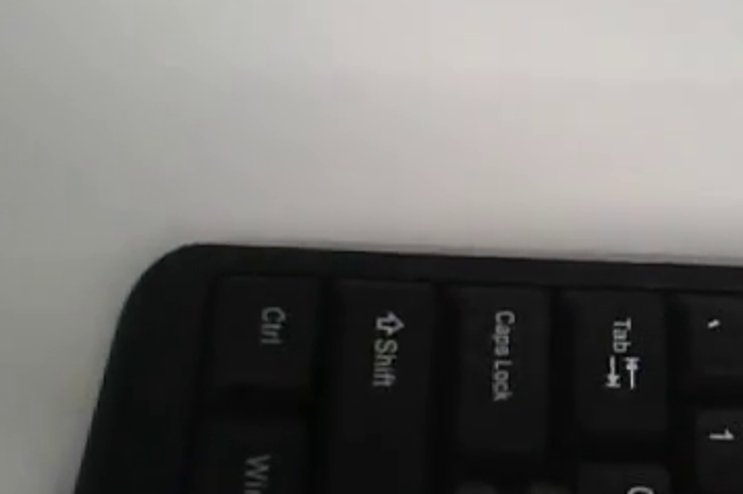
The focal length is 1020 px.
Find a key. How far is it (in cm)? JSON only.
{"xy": [384, 351], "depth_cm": 16.4}
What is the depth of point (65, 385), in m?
0.178
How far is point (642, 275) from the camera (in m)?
0.175
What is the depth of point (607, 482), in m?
0.159
